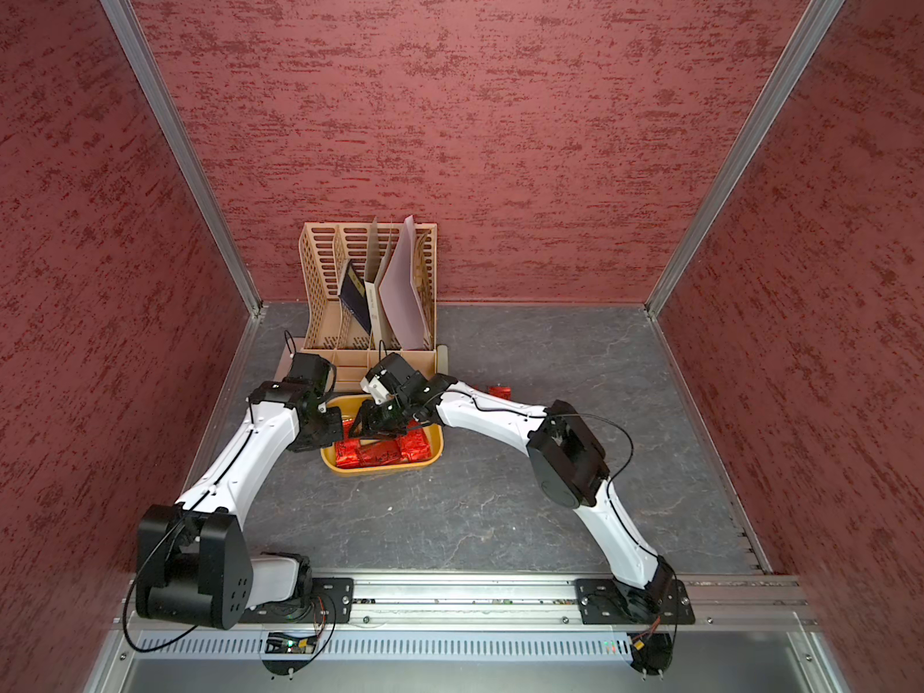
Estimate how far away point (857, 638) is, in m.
0.671
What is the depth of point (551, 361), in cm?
111.3
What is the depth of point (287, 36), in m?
0.751
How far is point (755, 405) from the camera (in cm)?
88.4
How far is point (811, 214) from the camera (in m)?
0.756
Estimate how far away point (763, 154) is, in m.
0.865
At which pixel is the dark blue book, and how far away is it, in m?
(353, 291), 1.015 m
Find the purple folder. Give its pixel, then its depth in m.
(400, 291), 0.965 m
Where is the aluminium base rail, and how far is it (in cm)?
(420, 636), 74.2 cm
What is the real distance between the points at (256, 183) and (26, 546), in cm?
78.1
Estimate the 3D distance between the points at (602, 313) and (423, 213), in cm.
60.0
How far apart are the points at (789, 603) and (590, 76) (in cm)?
105.3
